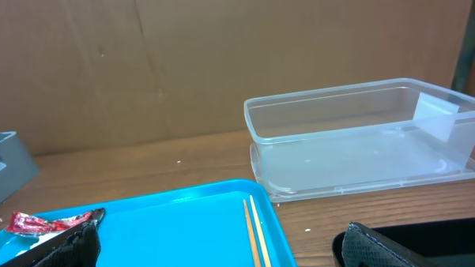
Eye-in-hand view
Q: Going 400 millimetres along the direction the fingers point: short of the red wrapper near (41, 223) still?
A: no
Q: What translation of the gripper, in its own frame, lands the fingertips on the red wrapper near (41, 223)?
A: It's 262 millimetres left, 192 millimetres down and 214 millimetres forward.
